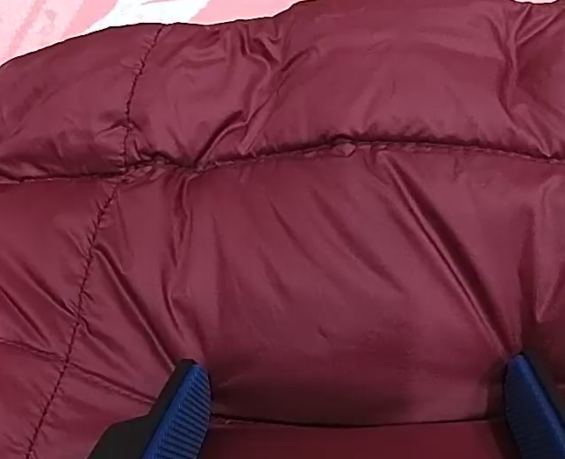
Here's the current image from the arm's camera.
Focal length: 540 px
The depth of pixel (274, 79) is 5.8 inches.
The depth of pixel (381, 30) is 5.6 inches.
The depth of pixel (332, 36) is 5.8 inches.
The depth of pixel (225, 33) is 6.4 inches.
